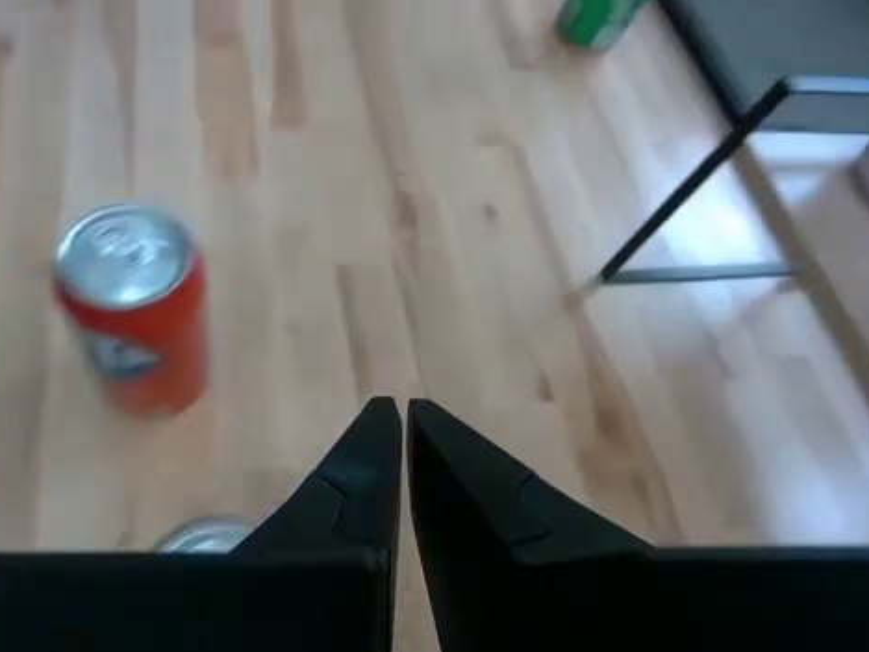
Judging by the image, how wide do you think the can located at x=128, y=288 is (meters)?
roughly 0.055 m

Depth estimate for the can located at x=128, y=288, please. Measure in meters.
roughly 0.244 m

